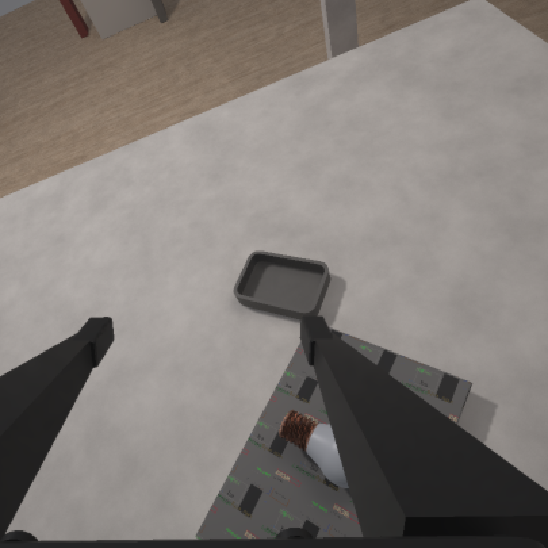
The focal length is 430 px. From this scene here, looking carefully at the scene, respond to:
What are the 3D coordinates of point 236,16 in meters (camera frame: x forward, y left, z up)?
(2.562, 0.230, 1.525)

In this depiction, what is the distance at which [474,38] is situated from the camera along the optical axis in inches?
25.47

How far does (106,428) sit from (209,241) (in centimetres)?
25.3

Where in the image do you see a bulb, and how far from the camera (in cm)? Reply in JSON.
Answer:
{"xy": [314, 444], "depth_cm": 32.9}

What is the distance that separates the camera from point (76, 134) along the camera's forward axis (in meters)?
2.29

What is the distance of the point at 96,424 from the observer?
0.44 m

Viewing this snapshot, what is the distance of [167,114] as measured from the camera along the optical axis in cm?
217.7

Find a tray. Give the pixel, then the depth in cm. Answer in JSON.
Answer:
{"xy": [283, 284], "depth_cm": 48.3}

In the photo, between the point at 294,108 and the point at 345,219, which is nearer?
the point at 345,219

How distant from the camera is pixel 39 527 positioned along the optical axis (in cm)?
39.5

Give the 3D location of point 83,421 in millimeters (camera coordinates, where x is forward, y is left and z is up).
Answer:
(447, 209, -161)

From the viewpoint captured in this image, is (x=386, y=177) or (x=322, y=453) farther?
(x=386, y=177)

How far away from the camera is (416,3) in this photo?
216.9 cm

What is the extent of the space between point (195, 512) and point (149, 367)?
0.523 ft

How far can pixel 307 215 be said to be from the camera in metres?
0.54

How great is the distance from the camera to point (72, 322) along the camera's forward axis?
1.731ft

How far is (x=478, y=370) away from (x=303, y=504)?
0.631 ft

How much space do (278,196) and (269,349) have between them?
217mm
